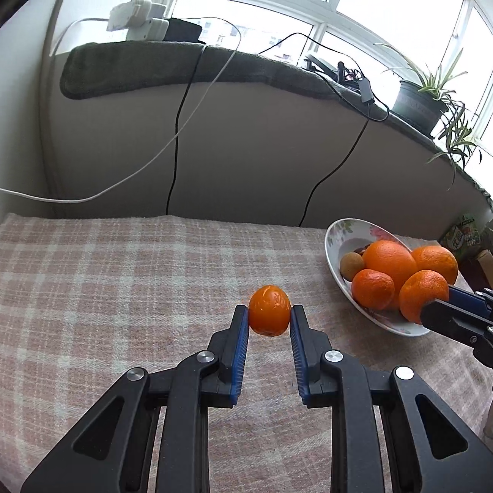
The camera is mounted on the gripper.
Is the strip of image to the left of the floral plate at 346,235 narrower than the strip to its right?
=> No.
Suppose the arm on whichever side of the frame is closer handles the floral plate at 346,235. Is that the right-side arm?
=> Yes.
